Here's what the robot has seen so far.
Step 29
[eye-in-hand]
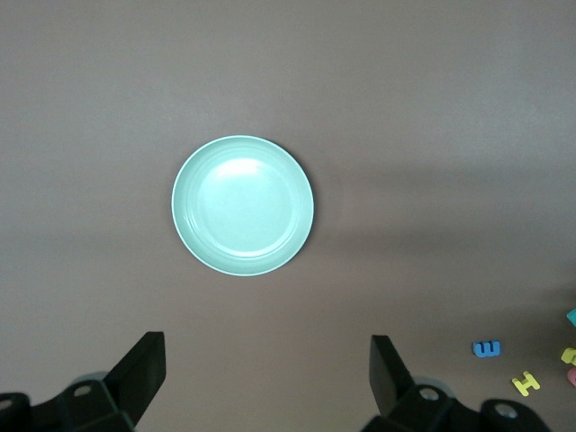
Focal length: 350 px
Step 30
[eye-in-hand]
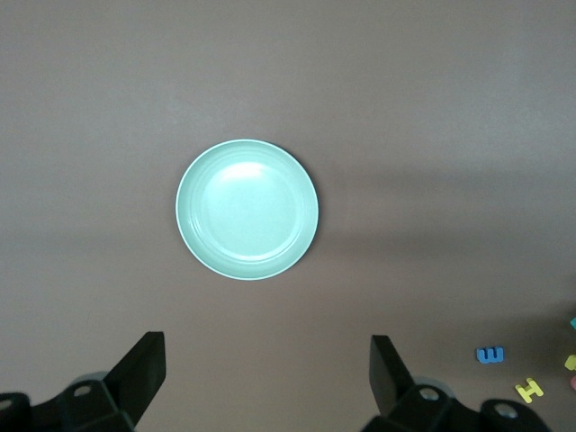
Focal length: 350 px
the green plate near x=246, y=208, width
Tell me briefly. About 7.9 in across.
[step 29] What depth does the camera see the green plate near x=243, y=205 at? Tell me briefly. The camera is 20.0 in from the green plate near x=243, y=205.
